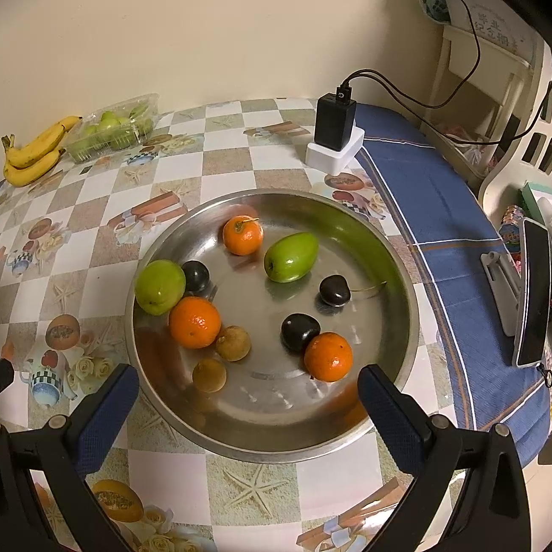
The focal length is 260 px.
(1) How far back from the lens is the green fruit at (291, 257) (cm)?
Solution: 20.7 cm
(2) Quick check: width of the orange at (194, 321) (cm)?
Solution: 3.9 cm
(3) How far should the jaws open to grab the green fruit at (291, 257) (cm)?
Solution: 3.6 cm
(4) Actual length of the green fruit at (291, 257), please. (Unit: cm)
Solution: 5.1 cm
